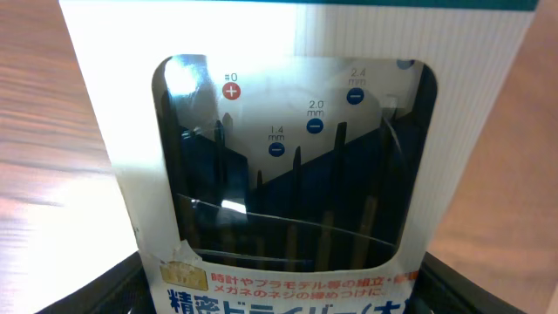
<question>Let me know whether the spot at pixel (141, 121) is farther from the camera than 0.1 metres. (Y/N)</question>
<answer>N.</answer>
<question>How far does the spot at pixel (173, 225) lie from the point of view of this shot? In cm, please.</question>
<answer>6.5</answer>
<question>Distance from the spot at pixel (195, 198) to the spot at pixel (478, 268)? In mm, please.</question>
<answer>364</answer>
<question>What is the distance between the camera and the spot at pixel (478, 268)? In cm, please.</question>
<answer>31.1</answer>
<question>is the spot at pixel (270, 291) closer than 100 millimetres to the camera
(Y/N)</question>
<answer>Y.</answer>
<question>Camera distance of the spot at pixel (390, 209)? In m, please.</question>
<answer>0.063</answer>
